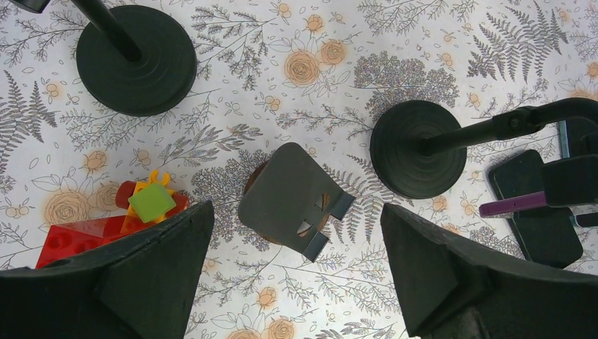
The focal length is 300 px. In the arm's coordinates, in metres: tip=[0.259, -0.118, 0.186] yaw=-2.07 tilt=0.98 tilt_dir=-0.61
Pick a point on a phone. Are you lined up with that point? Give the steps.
Phone: pixel (544, 234)
Where the gripper would land if lowered straight down: (281, 208)
Gap right in the picture ~ 0.326 m
Gap up in the picture ~ -0.034 m
Picture right, in the arm's axes = (cos(yaw), sin(yaw)) = (cos(-2.07), sin(-2.07)) = (-0.479, -0.878)
Picture up, in the arm's axes = (-sin(yaw), cos(yaw)) = (0.878, -0.479)
Move = gap right * picture right + gap up * picture up = 0.326 * (-0.479, -0.878) + (-0.034) * (0.878, -0.479) = (-0.186, -0.270) m
Goal = tip + move = (0.259, -0.118) + (-0.186, -0.270) = (0.073, -0.388) m
Length of the move = sqrt((-0.186)**2 + (-0.270)**2) = 0.328 m
Lined up (within 0.02 m)? 0.328 >= 0.02, so no
